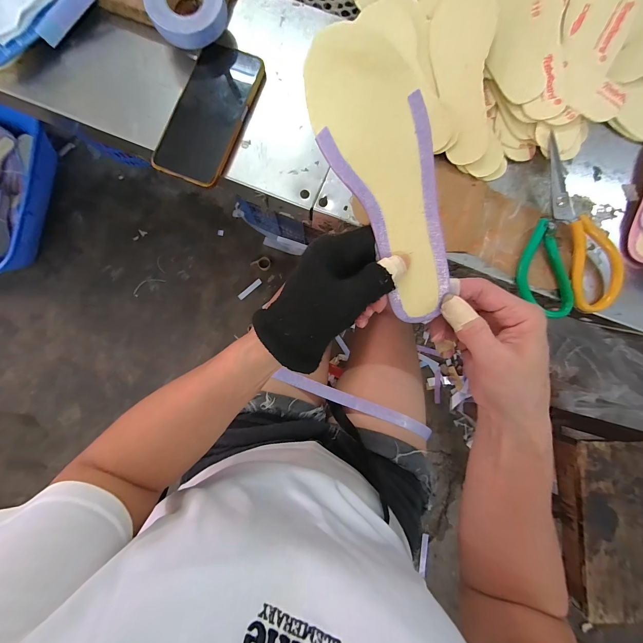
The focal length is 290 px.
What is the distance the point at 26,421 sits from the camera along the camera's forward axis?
38.99 inches

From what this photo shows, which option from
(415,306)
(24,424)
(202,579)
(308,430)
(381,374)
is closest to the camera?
(202,579)

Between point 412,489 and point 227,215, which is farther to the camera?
point 227,215

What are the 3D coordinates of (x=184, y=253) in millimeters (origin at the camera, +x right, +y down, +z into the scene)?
(-497, -246, 1052)

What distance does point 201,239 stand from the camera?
105.5cm

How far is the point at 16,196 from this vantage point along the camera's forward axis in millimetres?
1004

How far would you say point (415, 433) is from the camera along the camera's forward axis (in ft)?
1.374

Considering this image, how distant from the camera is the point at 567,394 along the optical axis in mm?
908

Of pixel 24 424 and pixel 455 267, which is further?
pixel 24 424

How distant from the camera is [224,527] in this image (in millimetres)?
181

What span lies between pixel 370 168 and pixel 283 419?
32.4 cm

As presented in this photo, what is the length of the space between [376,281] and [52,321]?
130.2 cm

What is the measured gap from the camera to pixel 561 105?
305mm

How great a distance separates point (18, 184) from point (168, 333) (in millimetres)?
727

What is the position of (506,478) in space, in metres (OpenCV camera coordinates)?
(0.147, 0.126, 0.232)

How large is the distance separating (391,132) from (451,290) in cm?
11.3

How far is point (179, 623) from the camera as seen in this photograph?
0.135 metres

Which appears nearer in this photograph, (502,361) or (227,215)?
(502,361)

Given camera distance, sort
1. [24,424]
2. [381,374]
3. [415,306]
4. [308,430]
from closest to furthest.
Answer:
[415,306] < [308,430] < [381,374] < [24,424]

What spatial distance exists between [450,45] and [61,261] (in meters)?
1.320

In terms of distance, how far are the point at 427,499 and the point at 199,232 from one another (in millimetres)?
1047

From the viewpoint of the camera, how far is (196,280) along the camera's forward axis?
3.456 ft

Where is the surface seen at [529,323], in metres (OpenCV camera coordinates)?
(0.146, 0.001, 0.203)
